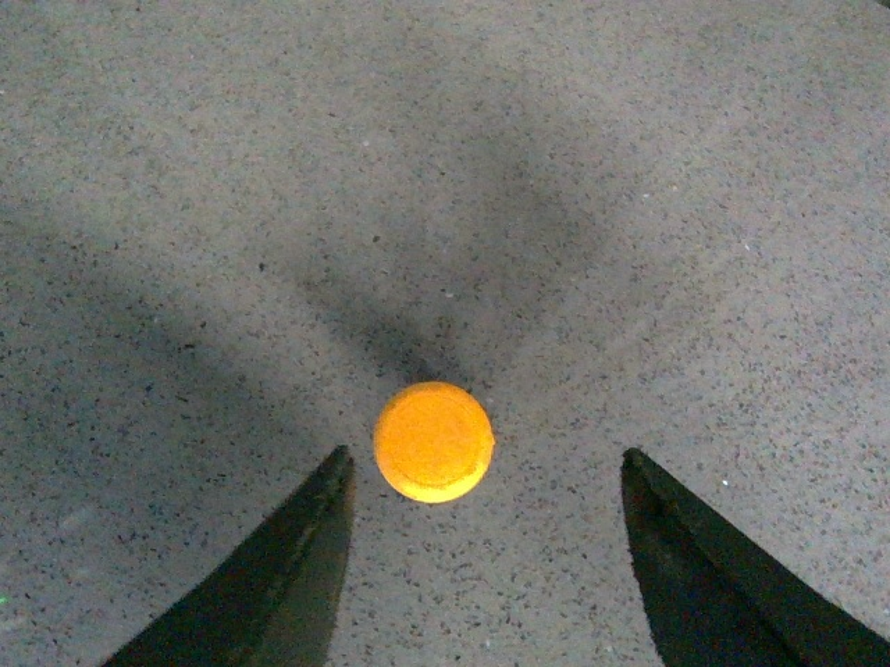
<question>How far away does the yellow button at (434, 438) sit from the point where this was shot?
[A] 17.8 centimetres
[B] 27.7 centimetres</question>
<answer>A</answer>
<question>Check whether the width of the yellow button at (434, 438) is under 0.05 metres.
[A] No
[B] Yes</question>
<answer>B</answer>
